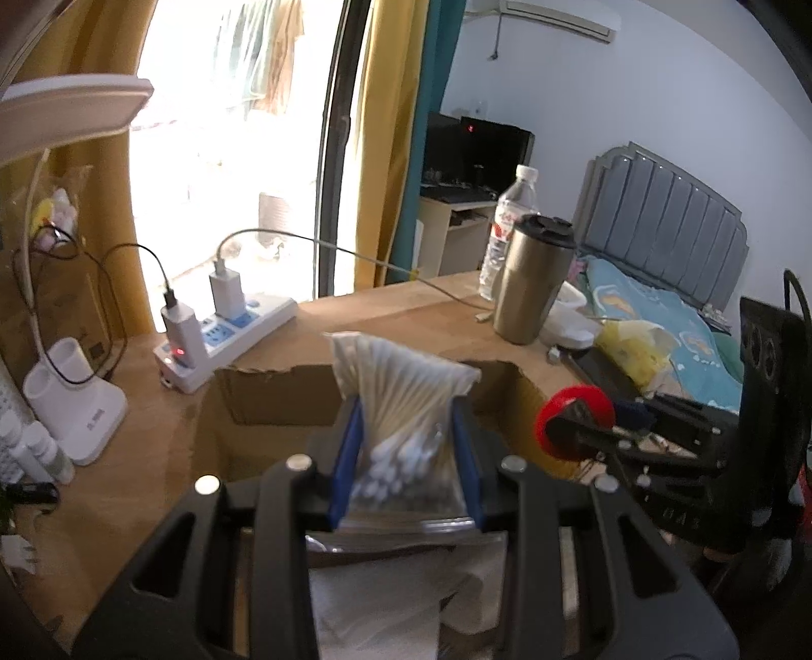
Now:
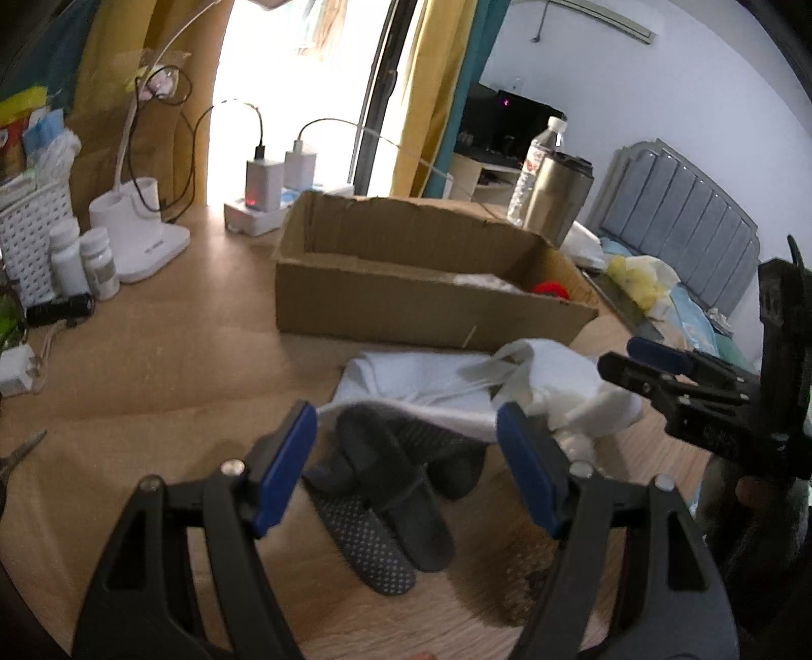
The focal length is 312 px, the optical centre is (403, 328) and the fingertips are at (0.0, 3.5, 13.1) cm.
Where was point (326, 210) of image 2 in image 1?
[243, 386]
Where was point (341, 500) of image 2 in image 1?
out of view
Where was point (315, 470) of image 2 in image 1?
out of view
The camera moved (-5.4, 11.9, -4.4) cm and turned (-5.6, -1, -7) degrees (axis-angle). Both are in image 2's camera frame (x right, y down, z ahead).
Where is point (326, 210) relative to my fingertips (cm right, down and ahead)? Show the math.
Match in image 1: (243, 386)
Lens distortion: too large to triangulate
Depth by eye ≈ 27.2 cm
Right of the camera ≈ -7.3 cm
Down from the camera ≈ -11.0 cm
Offset = (right, down, depth) − fingertips = (-7.3, -11.0, 27.2) − (0.0, 3.5, 13.1) = (-7.3, -14.5, 14.1) cm
Between the fingers? no
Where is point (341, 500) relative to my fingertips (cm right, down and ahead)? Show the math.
Match in image 1: out of view, so can't triangulate
Depth by eye ≈ 13.5 cm
Right of the camera ≈ -3.1 cm
Down from the camera ≈ 8.5 cm
Offset = (right, down, depth) − fingertips = (-3.1, 8.5, 13.5) − (0.0, 3.5, 13.1) = (-3.1, 5.0, 0.4) cm
Between the fingers? no
